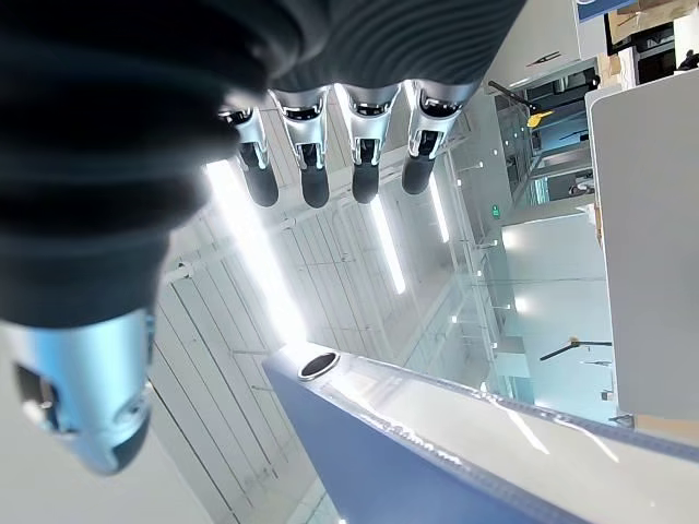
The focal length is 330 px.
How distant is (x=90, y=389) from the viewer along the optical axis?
0.08m

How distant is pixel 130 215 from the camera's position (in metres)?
0.05

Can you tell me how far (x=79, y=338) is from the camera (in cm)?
6.7

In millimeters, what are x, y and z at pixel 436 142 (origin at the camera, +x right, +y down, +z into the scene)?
(43, -59, 146)

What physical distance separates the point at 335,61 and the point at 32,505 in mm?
2509

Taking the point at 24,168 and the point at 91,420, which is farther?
the point at 91,420

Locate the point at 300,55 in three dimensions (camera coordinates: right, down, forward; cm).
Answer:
(-0.7, -4.3, 6.4)

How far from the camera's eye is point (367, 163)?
0.15 metres

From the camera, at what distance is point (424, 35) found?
74 millimetres

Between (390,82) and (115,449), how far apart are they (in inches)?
5.55

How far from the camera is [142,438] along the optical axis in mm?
121

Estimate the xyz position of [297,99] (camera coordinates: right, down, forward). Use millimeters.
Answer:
(-12, -53, 99)

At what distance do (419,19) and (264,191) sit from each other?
10.4cm

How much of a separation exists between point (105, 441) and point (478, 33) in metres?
0.15

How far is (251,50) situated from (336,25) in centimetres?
2.2

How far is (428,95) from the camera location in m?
0.10

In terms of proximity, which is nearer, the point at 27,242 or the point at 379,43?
the point at 27,242

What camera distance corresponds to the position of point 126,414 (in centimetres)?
9.2

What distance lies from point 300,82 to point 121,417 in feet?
0.34

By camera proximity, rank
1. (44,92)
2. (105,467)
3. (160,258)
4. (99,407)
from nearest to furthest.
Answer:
(44,92) → (160,258) → (99,407) → (105,467)

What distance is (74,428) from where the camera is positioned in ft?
0.28

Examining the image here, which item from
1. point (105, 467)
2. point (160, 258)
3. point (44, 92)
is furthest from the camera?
point (105, 467)
